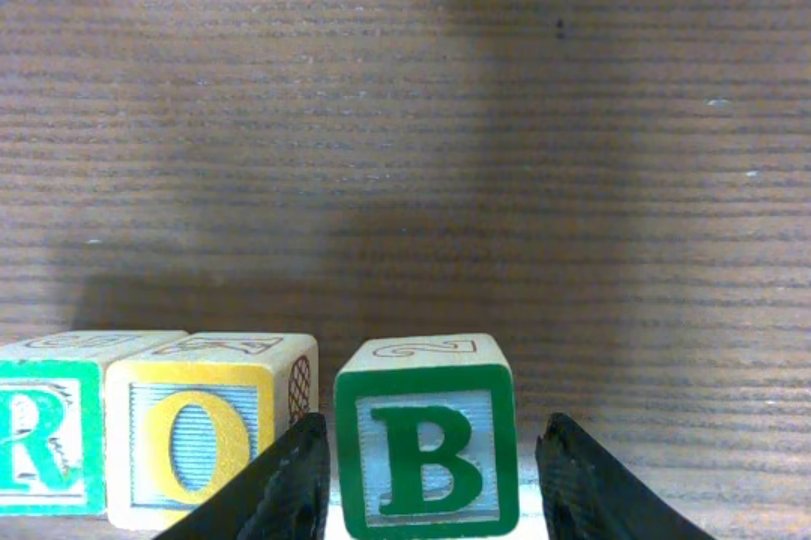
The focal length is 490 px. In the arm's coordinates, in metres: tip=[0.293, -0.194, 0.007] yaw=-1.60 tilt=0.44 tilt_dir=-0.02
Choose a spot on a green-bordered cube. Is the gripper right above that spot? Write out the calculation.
Green-bordered cube: pixel (24, 387)
Where the gripper would land: (425, 443)
Offset right in the picture: about -0.068 m
Offset up in the picture: about 0.013 m
Picture right, in the arm's axes = (cos(yaw), sin(yaw)) = (cos(-1.60), sin(-1.60)) = (-0.029, -1.000)
Picture up, in the arm's axes = (-sin(yaw), cos(yaw)) = (1.000, -0.029)
Move = offset right * picture right + offset up * picture up = -0.068 * (-0.029, -1.000) + 0.013 * (1.000, -0.029) = (0.015, 0.068) m
Target = tip + move = (0.293, -0.194) + (0.015, 0.068) = (0.308, -0.126) m
Distance to move = sqrt(0.015^2 + 0.068^2) = 0.070 m
Lined up (within 0.02 m)? 0.070 >= 0.02, so no
